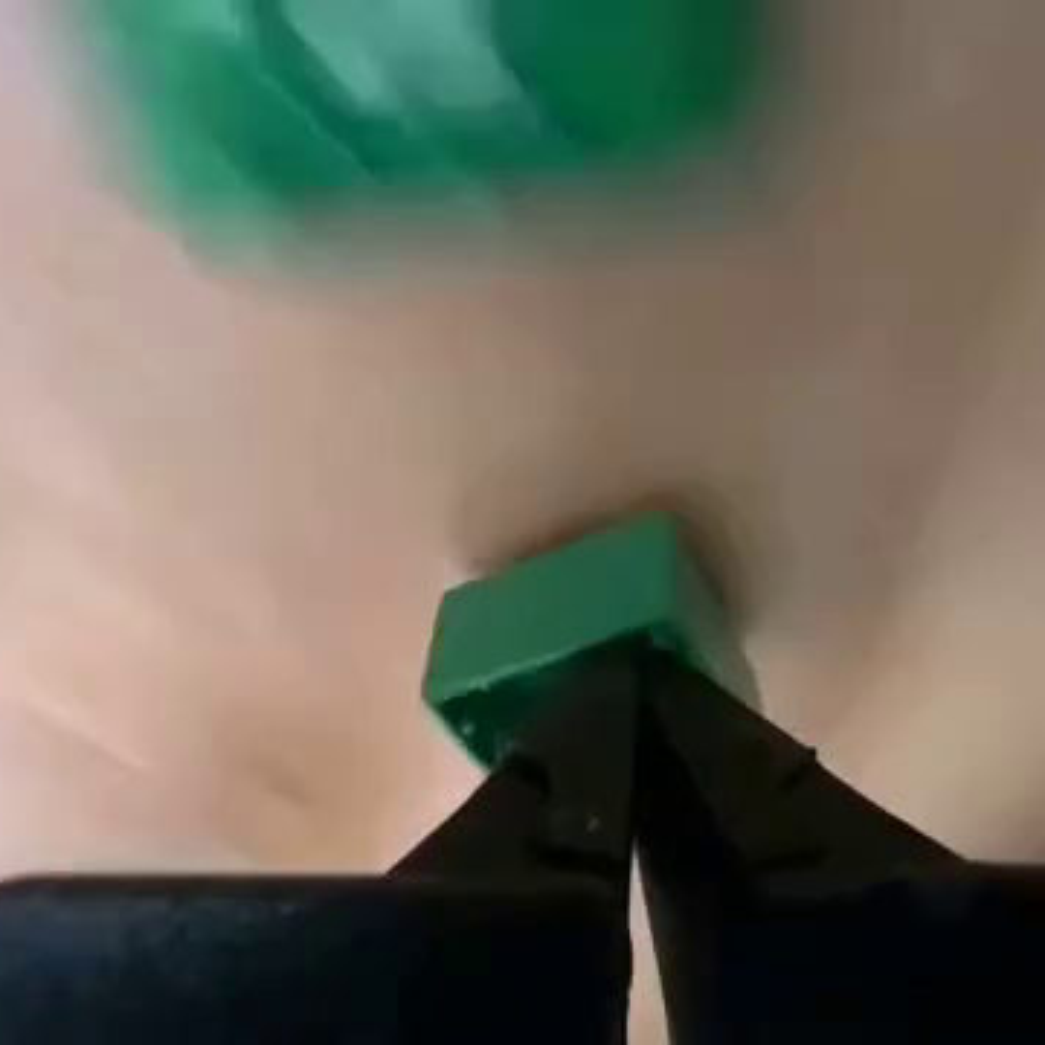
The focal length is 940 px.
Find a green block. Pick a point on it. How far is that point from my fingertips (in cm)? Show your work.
Where the fingertips would meet: at (631, 696), depth ~ 11.0 cm
Green block: at (300, 103), depth ~ 8.1 cm
Forward = object depth - fingertip depth = 8.1 - 11.0 = -2.9 cm
Right of the fingertips ~ -3.1 cm
Down from the fingertips ~ -5.6 cm
Straight-line distance = sqrt(forward**2 + right**2 + down**2) = sqrt((-2.9)**2 + (-3.1)**2 + (-5.6)**2) = 7.0 cm
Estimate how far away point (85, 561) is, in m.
0.113
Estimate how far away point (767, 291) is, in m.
0.086
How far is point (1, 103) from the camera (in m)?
0.084
